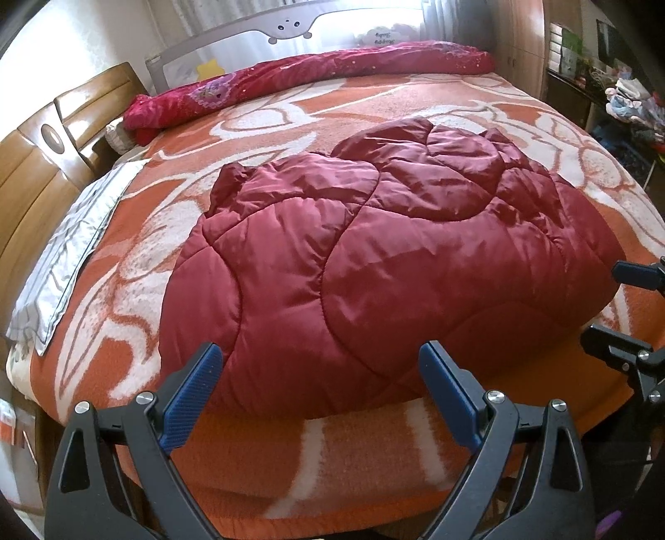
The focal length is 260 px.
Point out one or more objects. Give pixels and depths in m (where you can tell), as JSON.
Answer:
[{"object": "wooden headboard", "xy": [37, 175]}, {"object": "grey-white pillowcase", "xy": [70, 249]}, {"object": "rolled magenta quilt", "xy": [305, 86], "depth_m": 0.821}, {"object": "dark red quilted padded garment", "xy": [374, 258], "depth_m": 0.166}, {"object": "grey bed rail", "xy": [290, 29]}]

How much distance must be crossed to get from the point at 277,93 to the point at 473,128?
0.743 meters

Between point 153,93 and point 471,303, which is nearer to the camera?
point 471,303

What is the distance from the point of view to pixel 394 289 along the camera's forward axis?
154 millimetres

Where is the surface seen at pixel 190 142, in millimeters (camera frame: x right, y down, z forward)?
(-429, -429, 692)

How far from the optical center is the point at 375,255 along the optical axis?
167 millimetres

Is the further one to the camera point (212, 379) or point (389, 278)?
point (389, 278)

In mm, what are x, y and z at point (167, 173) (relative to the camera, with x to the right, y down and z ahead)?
(-421, -272, 583)

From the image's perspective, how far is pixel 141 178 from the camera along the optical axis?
616mm

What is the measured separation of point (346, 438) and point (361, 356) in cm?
10.2

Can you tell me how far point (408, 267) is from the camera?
15.7 cm

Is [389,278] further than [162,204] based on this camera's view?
No

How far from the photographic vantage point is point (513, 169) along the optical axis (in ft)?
0.698

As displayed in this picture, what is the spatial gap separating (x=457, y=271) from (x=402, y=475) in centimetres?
18.4

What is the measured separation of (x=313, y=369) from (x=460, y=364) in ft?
0.321

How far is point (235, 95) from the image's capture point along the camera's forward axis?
0.830m

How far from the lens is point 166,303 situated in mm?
194

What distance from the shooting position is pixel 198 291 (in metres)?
0.192
